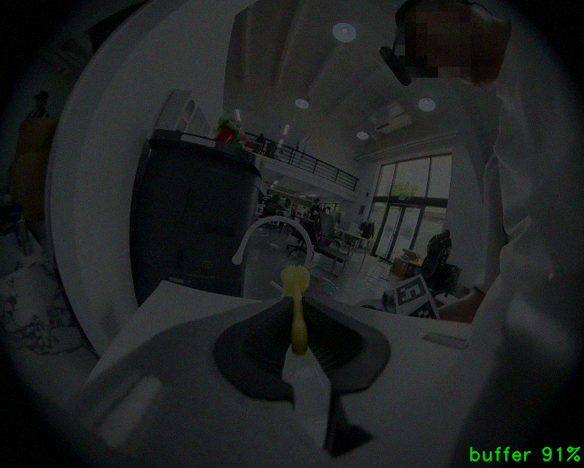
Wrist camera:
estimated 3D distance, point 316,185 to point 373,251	364 centimetres.
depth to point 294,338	8 centimetres.
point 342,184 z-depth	602 centimetres.
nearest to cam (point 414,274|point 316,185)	Point 414,274.
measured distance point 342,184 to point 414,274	464 centimetres.
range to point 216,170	46 centimetres.
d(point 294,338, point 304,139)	638 centimetres.
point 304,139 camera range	516 centimetres.
